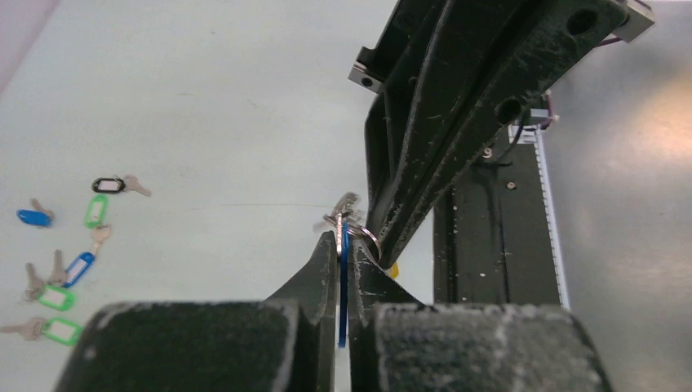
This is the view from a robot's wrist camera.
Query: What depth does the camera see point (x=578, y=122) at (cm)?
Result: 50.5 cm or so.
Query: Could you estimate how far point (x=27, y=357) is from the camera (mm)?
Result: Close to 403 mm.
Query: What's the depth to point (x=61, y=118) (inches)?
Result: That's 21.7 in.
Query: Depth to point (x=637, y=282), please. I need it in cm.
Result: It's roughly 40.8 cm from the lens.
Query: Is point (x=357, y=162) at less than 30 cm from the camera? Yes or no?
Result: No
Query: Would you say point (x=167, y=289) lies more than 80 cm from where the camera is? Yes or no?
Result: No
